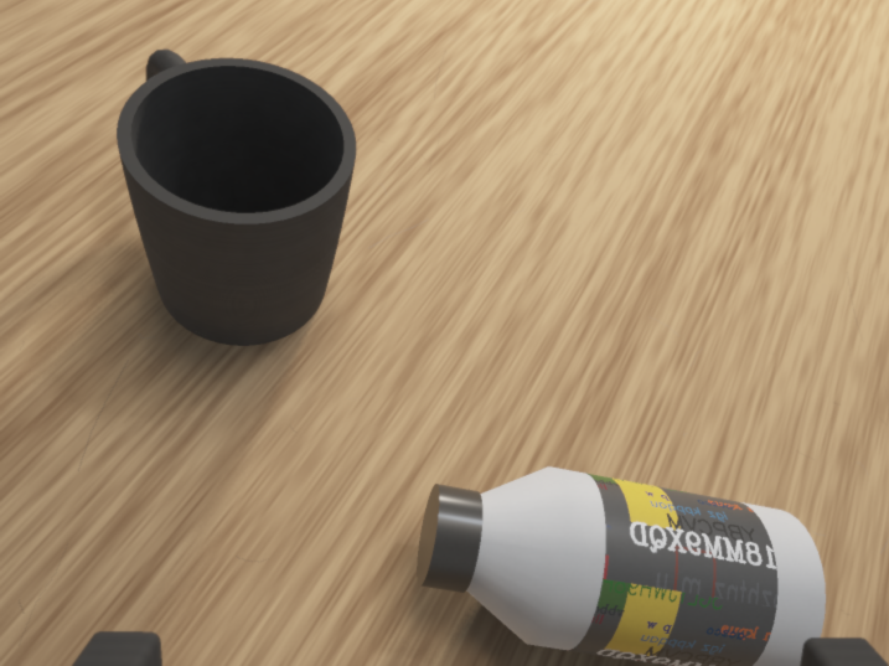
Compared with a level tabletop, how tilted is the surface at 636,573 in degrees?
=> 21°.
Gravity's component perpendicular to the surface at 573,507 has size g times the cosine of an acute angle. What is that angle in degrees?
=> 13°.
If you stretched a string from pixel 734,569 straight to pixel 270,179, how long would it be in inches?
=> 8 inches.
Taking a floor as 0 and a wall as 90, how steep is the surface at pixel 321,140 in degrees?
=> 89°.
